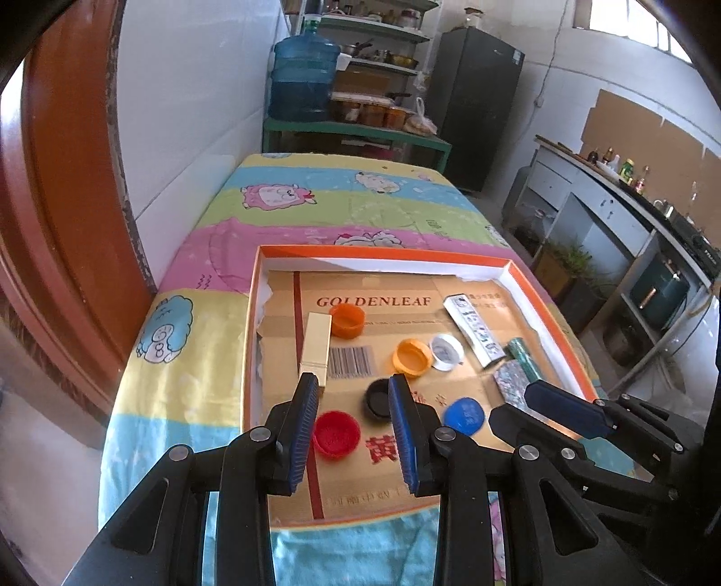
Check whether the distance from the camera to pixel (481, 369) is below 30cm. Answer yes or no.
Yes.
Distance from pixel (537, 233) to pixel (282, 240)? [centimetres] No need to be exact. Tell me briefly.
The segment joining pixel (282, 240) and pixel (537, 233) has a length of 160cm.
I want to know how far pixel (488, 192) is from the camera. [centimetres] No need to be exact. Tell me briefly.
Pixel (488, 192) lies at roughly 221cm from the camera.
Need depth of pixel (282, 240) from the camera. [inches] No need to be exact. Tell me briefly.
Seen from the camera, pixel (282, 240) lies at a depth of 12in.
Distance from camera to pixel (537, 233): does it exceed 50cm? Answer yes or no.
Yes.
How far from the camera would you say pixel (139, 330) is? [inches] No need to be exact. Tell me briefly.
Pixel (139, 330) appears at a camera distance of 8in.
